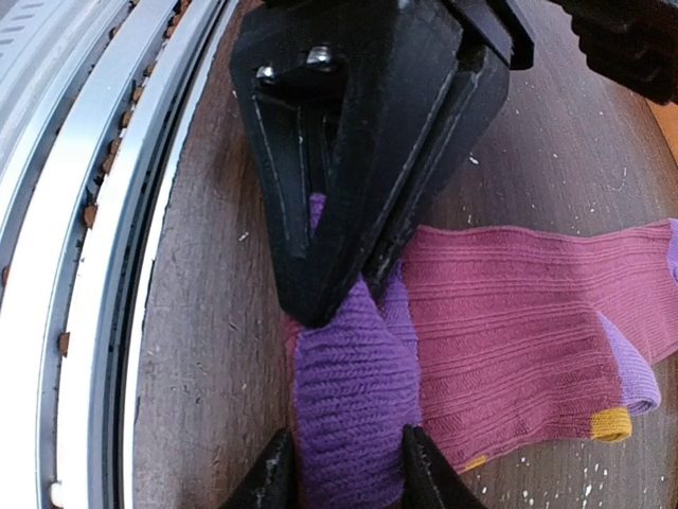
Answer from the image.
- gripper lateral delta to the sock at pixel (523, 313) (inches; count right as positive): 2.6
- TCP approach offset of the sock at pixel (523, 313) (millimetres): 42
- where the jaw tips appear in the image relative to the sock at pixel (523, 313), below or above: below
